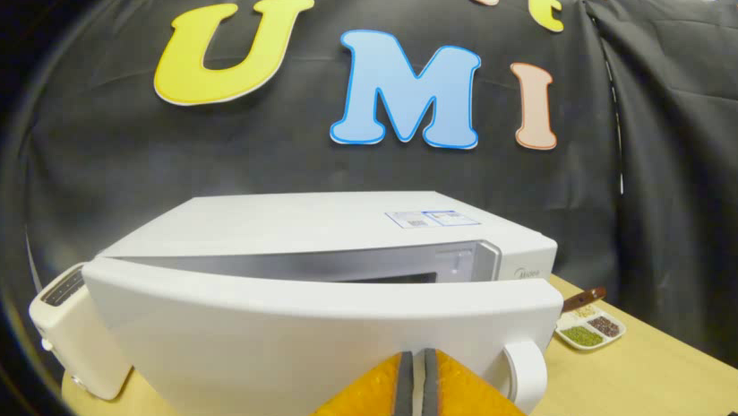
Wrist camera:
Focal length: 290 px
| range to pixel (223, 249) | 20 cm. |
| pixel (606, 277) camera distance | 76 cm. |
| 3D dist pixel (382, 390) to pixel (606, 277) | 111 cm. |
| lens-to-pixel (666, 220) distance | 59 cm. |
